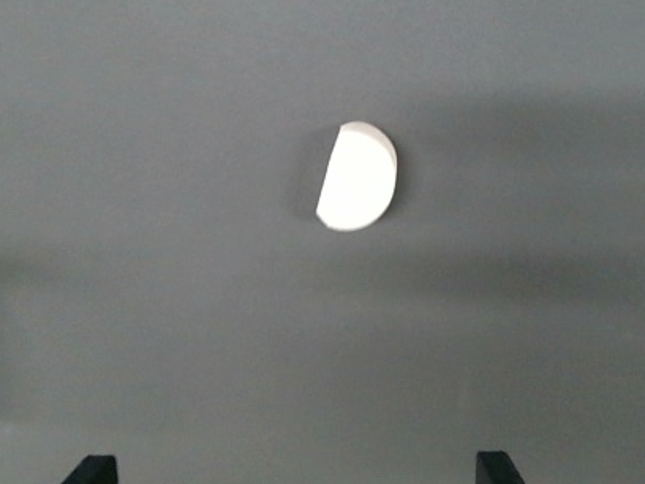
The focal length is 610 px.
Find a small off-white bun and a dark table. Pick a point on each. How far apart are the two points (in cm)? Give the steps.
Small off-white bun: at (354, 176), depth ≈ 36.9 cm
Dark table: at (588, 51), depth ≈ 35.5 cm
Gap across the image ≈ 15.3 cm
Depth gap = 36.9 - 35.5 = 1.4 cm
Total distance = √(gap across the image² + depth gap²) = √(15.3² + 1.4²) = 15.4 cm
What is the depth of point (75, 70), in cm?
38.8
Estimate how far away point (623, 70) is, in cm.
35.7
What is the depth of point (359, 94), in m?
0.38
